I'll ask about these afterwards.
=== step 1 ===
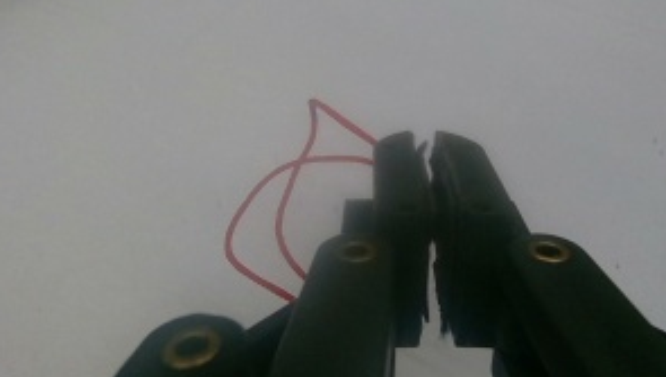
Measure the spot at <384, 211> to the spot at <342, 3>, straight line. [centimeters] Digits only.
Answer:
21.6
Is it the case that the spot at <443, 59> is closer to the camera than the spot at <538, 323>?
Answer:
nope
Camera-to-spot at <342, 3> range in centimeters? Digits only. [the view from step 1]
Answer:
26.9
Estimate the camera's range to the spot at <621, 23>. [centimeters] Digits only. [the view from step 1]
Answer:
25.5
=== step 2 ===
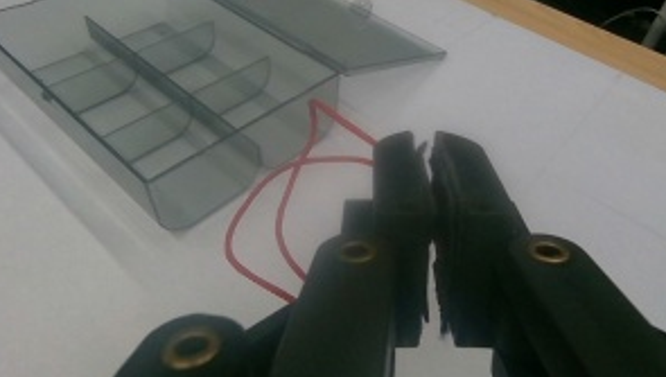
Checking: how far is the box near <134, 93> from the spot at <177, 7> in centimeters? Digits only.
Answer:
8.6
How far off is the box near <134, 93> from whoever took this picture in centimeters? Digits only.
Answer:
32.5
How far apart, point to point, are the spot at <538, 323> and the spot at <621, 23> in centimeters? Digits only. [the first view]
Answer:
26.2
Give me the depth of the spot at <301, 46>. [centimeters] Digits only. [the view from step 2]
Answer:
30.0
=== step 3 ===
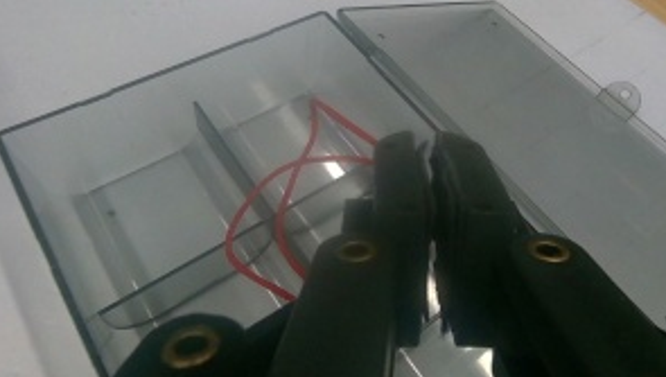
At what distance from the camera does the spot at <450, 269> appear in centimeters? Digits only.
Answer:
8.1
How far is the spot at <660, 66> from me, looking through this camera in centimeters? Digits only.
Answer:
25.9
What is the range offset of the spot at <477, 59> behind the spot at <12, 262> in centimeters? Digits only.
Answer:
6.8
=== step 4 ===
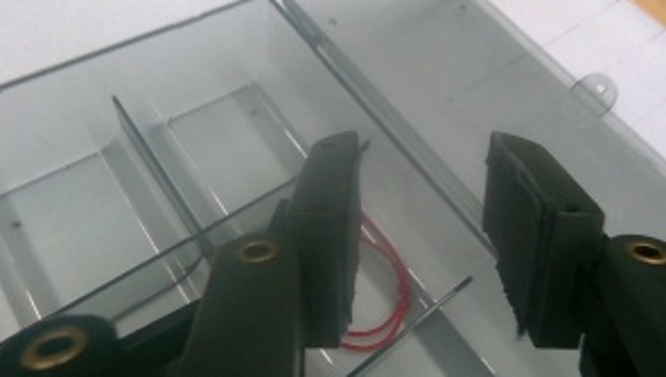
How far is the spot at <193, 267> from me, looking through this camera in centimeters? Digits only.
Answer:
16.5
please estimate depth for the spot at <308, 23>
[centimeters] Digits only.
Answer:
17.8
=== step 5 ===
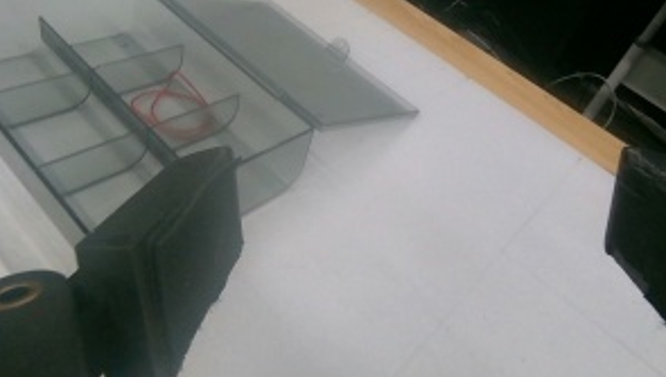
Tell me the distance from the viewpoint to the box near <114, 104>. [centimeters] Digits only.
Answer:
29.2
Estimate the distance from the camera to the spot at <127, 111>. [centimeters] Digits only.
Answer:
28.1
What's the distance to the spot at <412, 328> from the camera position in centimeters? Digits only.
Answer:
24.8
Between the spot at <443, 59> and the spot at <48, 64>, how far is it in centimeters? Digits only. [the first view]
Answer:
19.0
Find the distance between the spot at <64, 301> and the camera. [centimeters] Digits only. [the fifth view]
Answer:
6.3
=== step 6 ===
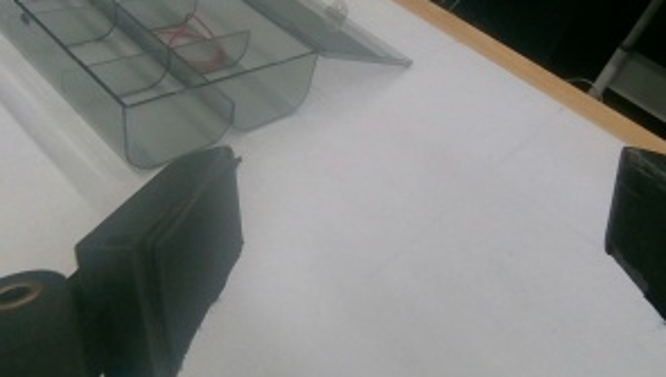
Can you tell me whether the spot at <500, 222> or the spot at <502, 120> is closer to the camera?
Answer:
spot at <500, 222>
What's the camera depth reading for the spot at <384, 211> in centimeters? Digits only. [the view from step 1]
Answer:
8.2
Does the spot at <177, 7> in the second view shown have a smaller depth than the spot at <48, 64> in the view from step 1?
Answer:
nope
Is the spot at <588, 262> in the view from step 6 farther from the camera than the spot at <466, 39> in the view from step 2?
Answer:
nope
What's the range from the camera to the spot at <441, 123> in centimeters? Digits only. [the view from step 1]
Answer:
21.5
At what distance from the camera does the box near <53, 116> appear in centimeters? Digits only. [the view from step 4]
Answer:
16.2
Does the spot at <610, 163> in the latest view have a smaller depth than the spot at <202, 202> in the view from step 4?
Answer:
nope
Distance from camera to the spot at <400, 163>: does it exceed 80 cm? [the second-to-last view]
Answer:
nope
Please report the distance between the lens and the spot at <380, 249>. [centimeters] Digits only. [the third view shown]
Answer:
7.3
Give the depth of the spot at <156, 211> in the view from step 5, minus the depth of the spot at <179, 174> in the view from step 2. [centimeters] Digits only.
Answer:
-15.4
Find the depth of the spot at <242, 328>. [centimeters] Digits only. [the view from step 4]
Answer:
6.0
